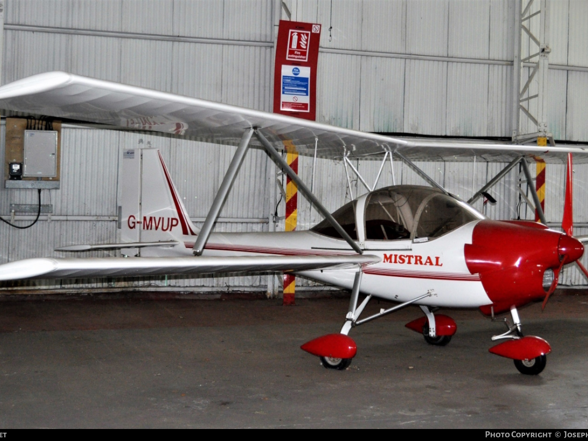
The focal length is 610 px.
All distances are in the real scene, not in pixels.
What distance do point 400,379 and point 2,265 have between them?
11.3 feet

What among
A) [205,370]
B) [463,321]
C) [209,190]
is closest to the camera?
[205,370]

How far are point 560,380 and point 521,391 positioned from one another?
0.62 metres

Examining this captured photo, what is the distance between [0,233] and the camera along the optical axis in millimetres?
9477

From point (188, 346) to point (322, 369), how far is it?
64.5 inches

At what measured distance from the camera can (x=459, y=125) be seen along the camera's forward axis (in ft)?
37.2

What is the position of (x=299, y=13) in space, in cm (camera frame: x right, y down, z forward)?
(9, -340, 1006)

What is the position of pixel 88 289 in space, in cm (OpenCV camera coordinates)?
(-330, 111, 981)

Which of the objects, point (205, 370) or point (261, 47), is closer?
point (205, 370)

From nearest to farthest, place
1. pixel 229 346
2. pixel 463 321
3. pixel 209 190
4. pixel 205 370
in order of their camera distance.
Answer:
1. pixel 205 370
2. pixel 229 346
3. pixel 463 321
4. pixel 209 190

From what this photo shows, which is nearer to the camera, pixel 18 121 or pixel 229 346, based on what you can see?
pixel 229 346

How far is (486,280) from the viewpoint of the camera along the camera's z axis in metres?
5.63

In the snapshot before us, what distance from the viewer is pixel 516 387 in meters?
5.23

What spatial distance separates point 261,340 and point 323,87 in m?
5.29

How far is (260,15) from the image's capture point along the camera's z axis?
10.5 metres

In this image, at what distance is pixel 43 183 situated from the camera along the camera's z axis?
9.46 metres

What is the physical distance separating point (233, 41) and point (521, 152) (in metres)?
5.39

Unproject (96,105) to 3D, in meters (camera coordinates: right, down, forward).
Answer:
(-1.43, -0.83, 4.44)

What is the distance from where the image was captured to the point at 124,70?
993cm

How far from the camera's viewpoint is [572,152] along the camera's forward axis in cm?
714

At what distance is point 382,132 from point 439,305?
548 cm

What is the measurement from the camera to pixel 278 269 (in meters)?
5.74

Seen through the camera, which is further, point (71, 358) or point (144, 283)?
point (144, 283)
